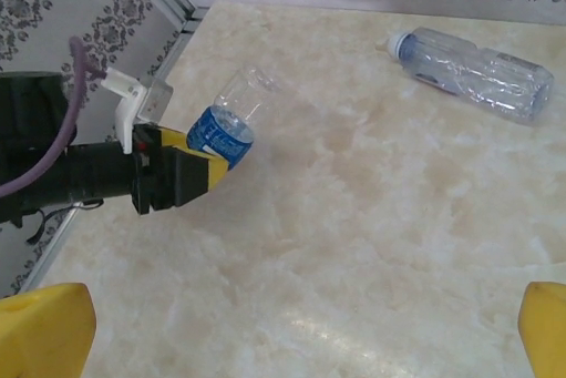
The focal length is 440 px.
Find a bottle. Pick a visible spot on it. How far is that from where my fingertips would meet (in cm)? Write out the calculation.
Where the fingertips would meet: pixel (307, 304), depth ≈ 9.3 cm
Bottle: pixel (507, 84), depth ≈ 43.2 cm
Ahead = object depth - fingertip depth = 43.2 - 9.3 = 33.9 cm
Right of the fingertips ≈ 20.1 cm
Down from the fingertips ≈ -9.0 cm
Straight-line distance = sqrt(ahead^2 + right^2 + down^2) = sqrt(33.9^2 + 20.1^2 + (-9.0)^2) = 40.4 cm
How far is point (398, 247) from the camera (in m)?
0.442
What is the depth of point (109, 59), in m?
0.745
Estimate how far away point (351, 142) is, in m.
0.524
